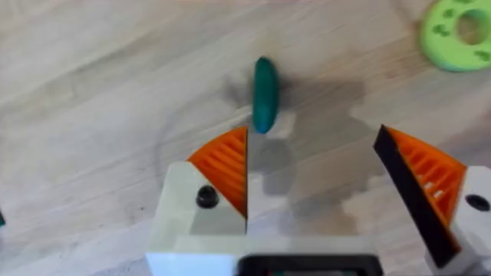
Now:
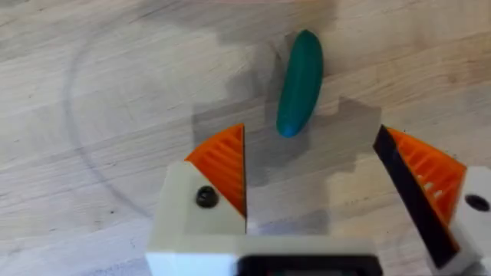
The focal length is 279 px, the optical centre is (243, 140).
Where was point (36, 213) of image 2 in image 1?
[90, 213]
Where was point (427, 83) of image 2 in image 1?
[369, 80]
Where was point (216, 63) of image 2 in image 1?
[207, 89]
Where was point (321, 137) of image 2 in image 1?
[292, 133]
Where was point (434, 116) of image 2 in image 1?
[382, 105]
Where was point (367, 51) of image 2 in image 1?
[315, 65]
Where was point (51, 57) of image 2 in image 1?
[102, 100]
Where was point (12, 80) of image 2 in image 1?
[78, 118]
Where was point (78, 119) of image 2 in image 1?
[118, 140]
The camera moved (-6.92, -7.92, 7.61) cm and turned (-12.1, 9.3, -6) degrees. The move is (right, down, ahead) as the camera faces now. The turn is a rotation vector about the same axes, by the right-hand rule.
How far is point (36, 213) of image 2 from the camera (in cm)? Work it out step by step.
In image 1: (90, 213)
Lens distortion: small
Corrected for the turn = (90, 213) rotated by (12.1, -9.3, 6) degrees = (26, 137)
Parallax in y = 137 - 213 = -76 px
Pixels from centre = 137 - 140 = -3 px
Depth = (focal length × move down - pixels from centre × move ahead) / parallax = (279 × (-7.92) - (-3) × 7.61) / (-76) = (-2209.68 - (-22.83)) / (-76) = -2186.85 / (-76) = 28.8 cm
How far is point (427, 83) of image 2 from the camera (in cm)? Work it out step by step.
In image 1: (369, 80)
Lens distortion: small
Corrected for the turn = (369, 80) rotated by (12.1, -9.3, 6) degrees = (332, 32)
Parallax in x = 332 - 427 = -95 px
Pixels from centre = 332 - 243 = 89 px
Depth = (focal length × move right - pixels from centre × move ahead) / parallax = (279 × (-6.92) - 89 × 7.61) / (-95) = (-1930.68 - 677.29) / (-95) = -2607.97 / (-95) = 27.5 cm
